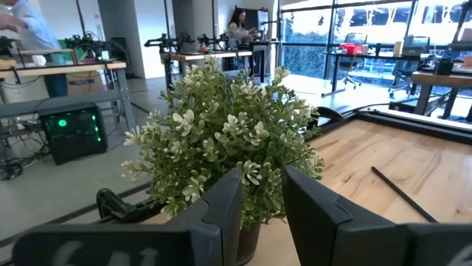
(1) Along the line the hand is pointing, how far ahead of the fingertips does the plant @ (231,128) lie in m? Number only.
Solution: 0.07
(2) Does the ray from the fingers go within 0.03 m of the plant @ (231,128)?
Solution: yep
